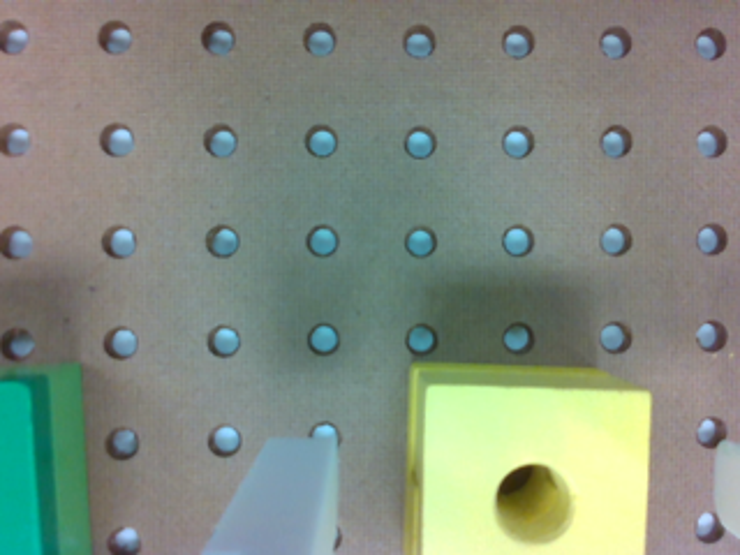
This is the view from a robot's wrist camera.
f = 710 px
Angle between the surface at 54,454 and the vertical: 1 degree
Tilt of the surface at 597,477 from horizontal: 2 degrees
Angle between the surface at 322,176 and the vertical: 90 degrees
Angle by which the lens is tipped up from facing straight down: 3 degrees
